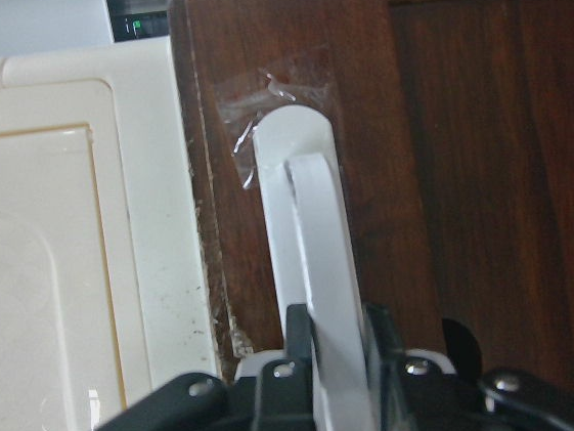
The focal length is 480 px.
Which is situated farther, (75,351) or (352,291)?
(75,351)

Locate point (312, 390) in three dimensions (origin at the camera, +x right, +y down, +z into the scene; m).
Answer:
(0.005, 0.036, 0.100)

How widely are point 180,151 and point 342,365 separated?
10.3 centimetres

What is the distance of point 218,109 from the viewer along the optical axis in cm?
18.7

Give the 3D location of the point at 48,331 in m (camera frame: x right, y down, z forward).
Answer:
(-0.092, 0.044, 0.188)

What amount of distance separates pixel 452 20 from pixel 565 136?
0.068 meters

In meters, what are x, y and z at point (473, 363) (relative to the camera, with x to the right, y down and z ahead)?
(0.075, 0.060, 0.191)

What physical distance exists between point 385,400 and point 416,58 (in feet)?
0.462

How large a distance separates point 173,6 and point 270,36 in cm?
4.0

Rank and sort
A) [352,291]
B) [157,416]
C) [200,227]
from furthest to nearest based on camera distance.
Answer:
[200,227]
[352,291]
[157,416]

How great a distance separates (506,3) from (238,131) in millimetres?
126

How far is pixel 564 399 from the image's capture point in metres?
0.094

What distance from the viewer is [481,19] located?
0.643 ft

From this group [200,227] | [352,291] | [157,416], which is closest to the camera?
[157,416]

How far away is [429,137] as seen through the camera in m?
0.194

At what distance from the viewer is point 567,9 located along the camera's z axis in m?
0.198

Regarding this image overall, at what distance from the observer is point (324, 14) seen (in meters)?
0.189

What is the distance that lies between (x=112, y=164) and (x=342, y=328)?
0.362ft

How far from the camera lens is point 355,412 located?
0.148 m

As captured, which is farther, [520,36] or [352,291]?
[520,36]

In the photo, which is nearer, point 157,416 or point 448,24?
point 157,416

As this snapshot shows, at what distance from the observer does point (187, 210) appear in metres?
0.192

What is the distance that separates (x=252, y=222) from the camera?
7.33 inches
